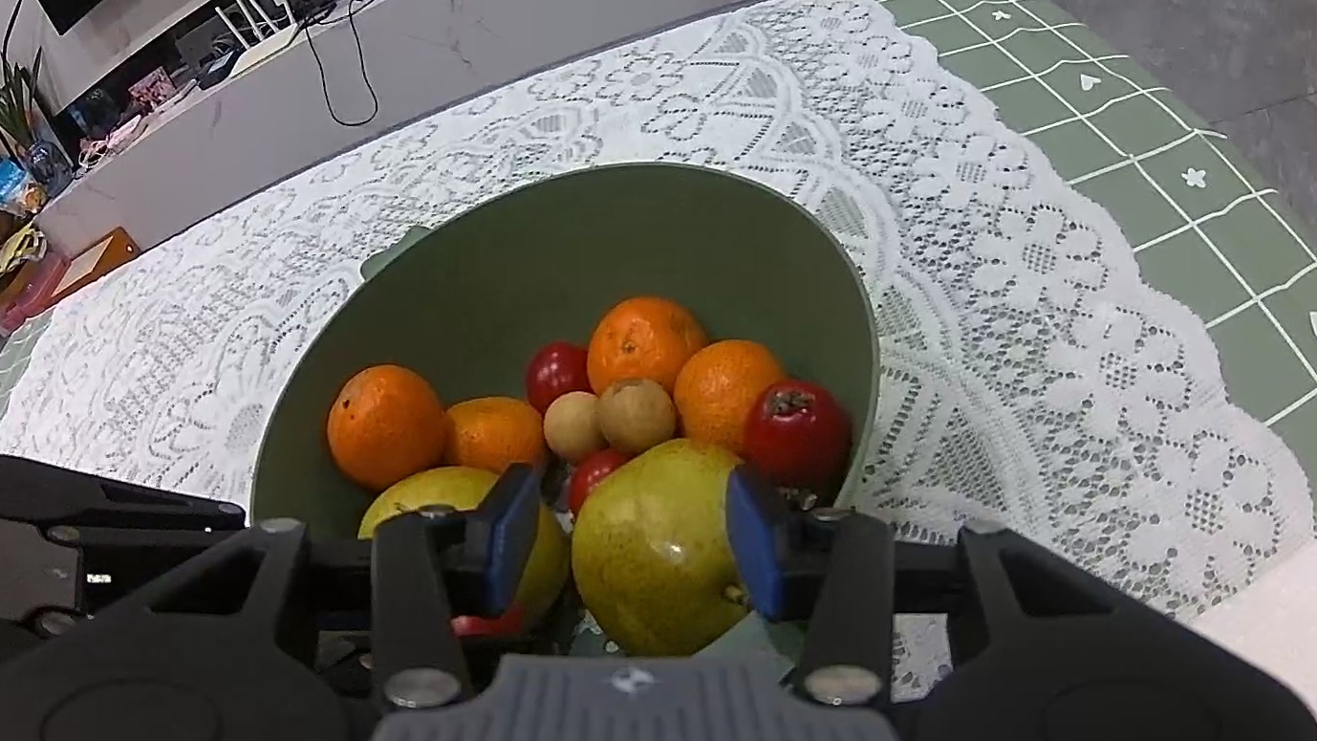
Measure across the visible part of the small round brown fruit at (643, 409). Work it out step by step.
Physical span: about 2.6 cm
Edge pixels: (601, 431), (670, 396)
Span in the image = sqrt((670 - 601)^2 + (431 - 396)^2) = 77 px
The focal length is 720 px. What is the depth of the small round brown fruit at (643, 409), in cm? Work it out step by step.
Depth = focal length * physical span / span in the image = 720 * 2.6 / 77 = 24.3 cm
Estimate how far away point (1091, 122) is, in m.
0.312
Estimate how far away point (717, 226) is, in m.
0.245
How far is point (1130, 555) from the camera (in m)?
0.177
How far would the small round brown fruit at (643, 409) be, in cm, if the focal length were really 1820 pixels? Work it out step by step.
Depth = focal length * physical span / span in the image = 1820 * 2.6 / 77 = 61.5 cm
